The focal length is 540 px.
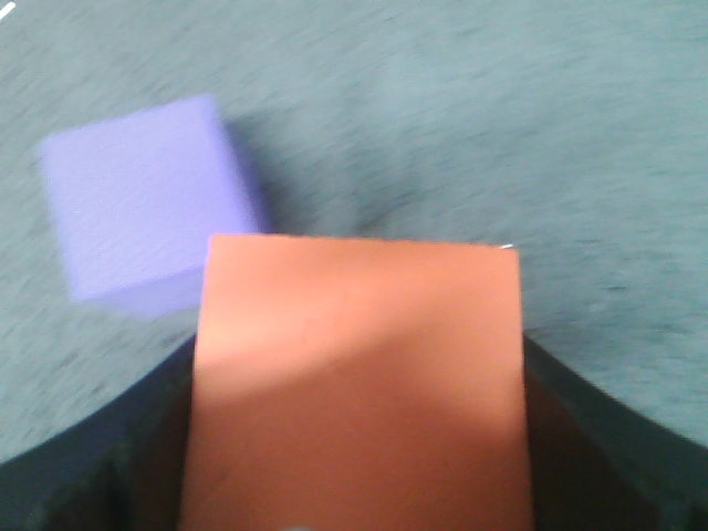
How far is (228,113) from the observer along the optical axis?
0.828 feet

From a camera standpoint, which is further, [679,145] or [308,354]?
[679,145]

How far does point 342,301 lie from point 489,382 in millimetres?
30

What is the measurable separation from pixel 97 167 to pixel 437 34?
0.541 ft

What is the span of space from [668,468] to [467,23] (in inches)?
9.31

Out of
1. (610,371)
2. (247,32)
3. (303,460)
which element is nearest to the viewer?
(303,460)

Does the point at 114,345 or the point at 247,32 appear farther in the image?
the point at 247,32

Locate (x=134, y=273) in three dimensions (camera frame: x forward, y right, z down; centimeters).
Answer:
(17.6, -7.1, 1.1)

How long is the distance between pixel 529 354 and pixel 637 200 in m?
0.169

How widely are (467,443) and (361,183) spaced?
0.534ft

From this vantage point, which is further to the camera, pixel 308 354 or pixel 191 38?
pixel 191 38

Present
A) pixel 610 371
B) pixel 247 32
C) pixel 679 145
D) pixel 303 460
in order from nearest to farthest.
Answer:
1. pixel 303 460
2. pixel 610 371
3. pixel 679 145
4. pixel 247 32

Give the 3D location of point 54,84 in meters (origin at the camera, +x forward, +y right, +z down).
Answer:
(0.261, -0.143, -0.075)

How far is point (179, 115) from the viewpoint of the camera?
0.189 m

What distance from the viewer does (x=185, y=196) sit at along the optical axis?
0.181 m

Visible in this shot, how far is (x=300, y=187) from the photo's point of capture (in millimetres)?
243

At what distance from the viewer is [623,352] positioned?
22.2cm

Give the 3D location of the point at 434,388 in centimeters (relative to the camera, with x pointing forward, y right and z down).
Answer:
(9.6, 1.4, 2.6)

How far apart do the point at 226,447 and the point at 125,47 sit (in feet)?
0.764

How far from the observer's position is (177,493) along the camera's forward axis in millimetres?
89

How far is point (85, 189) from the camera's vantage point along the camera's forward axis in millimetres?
184

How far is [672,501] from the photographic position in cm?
6.0

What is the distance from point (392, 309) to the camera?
0.099 metres
